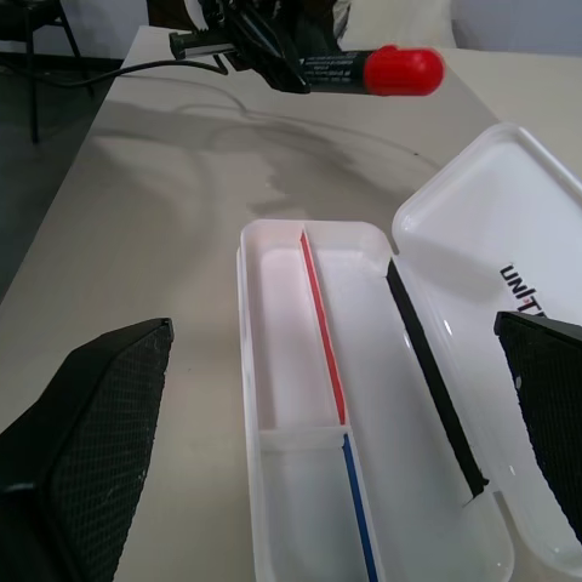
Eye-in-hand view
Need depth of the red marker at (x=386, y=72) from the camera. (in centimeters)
About 22.9 cm.

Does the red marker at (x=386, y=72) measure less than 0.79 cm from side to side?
Nope.

